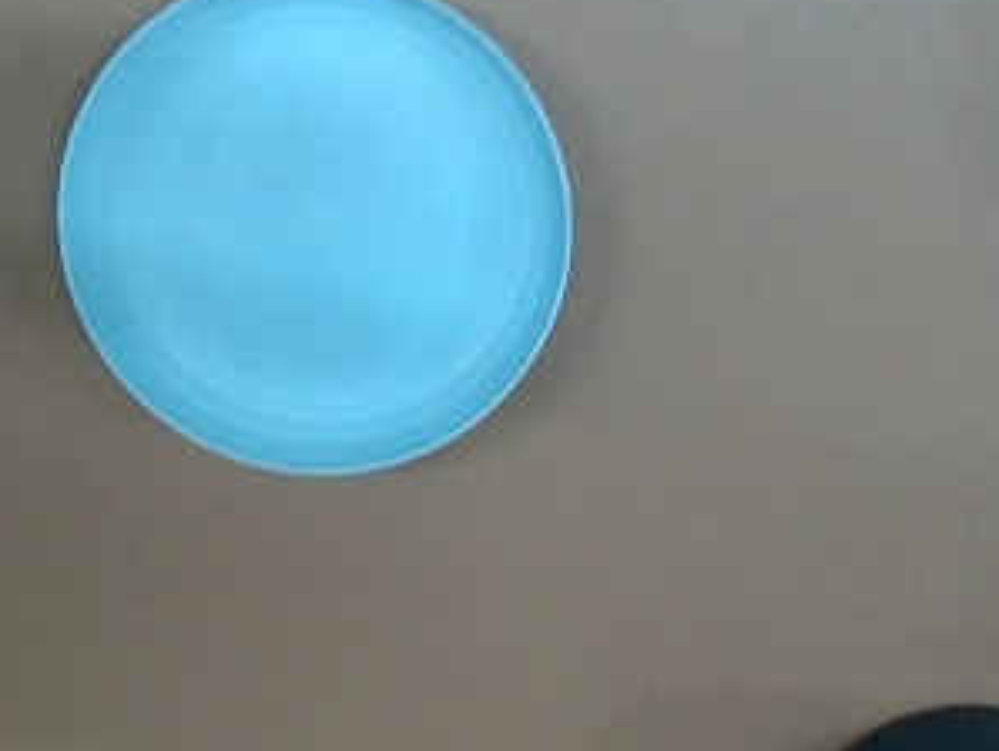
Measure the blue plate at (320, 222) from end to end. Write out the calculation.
Real size ≈ 20.3 cm
Opposite edges: (133, 37), (498, 402)
Size in pixels = √((498 − 133)² + (402 − 37)²) = 516 px
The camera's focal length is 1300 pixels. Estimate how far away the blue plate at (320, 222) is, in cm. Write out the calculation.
Distance from the camera = focal length × real size ÷ size in pixels = 1300 × 20.3 ÷ 516 = 51.1 cm
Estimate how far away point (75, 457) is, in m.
0.555
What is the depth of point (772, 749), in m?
0.591
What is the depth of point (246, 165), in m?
0.515
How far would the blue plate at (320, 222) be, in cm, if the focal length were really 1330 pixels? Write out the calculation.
Distance from the camera = focal length × real size ÷ size in pixels = 1330 × 20.3 ÷ 516 = 52.3 cm
